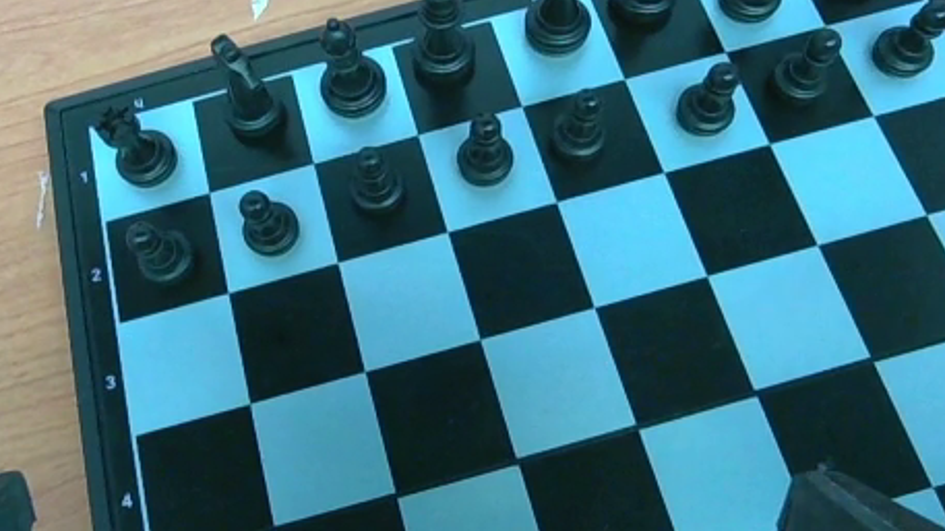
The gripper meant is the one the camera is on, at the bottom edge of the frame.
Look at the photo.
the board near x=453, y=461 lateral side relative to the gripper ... right
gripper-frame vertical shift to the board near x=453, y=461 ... 3 inches down
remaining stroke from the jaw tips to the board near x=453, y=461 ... 4 inches
